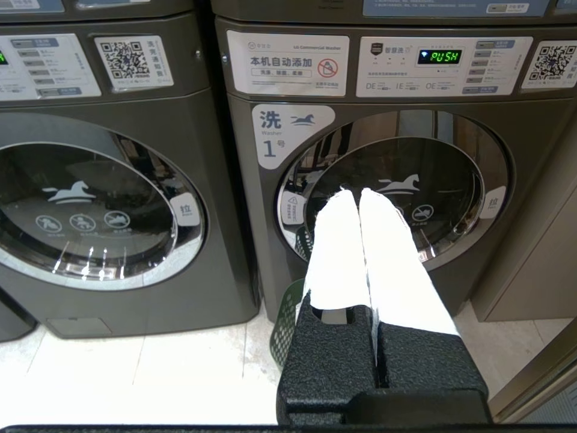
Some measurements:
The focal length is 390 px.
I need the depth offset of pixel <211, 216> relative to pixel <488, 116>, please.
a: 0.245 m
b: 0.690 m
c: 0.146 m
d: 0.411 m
a
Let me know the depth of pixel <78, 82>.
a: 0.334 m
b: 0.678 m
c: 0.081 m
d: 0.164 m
b
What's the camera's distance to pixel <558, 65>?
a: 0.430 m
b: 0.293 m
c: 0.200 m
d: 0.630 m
d
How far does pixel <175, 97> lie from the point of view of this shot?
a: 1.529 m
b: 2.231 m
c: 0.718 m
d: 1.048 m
c
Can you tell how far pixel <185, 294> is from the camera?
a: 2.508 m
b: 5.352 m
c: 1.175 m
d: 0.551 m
c
